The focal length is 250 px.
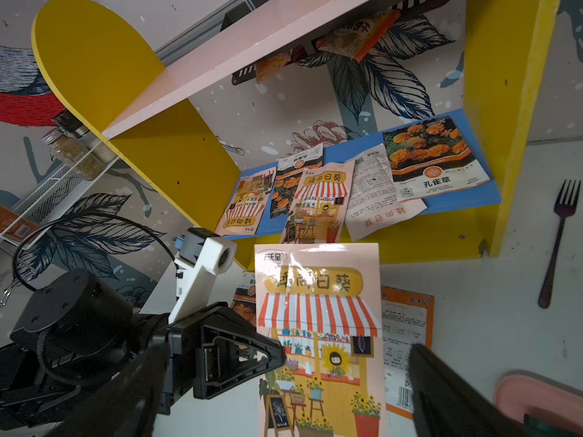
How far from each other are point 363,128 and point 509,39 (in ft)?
1.456

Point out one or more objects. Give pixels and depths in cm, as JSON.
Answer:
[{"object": "marigold packet", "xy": [433, 158], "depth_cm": 39.3}]

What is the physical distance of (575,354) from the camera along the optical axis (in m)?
0.317

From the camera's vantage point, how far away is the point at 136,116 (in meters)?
0.316

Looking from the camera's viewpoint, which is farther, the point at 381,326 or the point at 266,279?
the point at 266,279

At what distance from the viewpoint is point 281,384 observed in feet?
0.742

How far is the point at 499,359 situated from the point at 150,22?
973mm

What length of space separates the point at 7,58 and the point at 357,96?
0.807 meters

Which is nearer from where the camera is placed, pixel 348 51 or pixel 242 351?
pixel 242 351

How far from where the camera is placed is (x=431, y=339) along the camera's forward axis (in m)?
0.380

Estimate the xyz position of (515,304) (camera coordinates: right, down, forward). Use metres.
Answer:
(0.324, 0.117, 0.368)

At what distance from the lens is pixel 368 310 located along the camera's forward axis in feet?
0.675

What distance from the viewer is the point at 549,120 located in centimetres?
50.1

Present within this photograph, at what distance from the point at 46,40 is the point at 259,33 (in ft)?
0.945

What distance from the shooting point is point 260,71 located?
17.56 inches

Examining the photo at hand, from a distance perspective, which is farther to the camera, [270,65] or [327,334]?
[270,65]

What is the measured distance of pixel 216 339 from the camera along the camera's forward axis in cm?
22.8

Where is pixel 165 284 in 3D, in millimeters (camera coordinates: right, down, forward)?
(-387, 188, 739)
